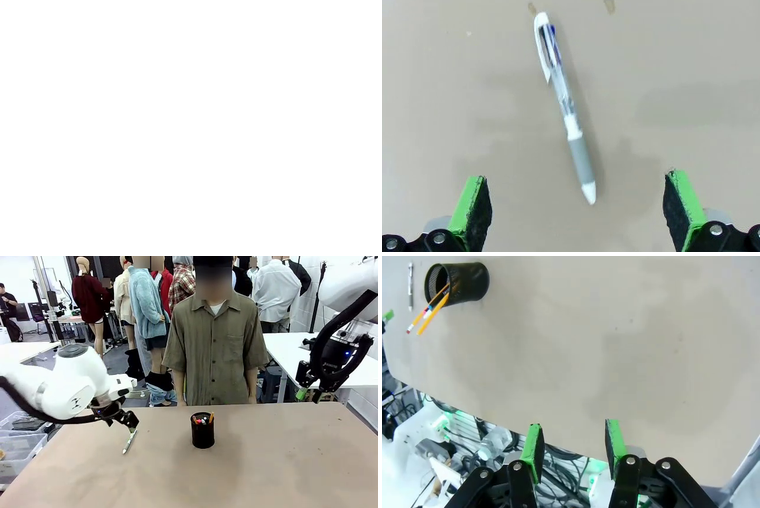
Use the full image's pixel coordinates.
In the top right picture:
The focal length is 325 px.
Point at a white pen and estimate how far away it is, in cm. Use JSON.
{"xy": [561, 88], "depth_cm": 22.9}
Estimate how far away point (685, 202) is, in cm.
11.3
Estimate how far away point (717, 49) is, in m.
0.224
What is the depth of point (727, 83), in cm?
22.4
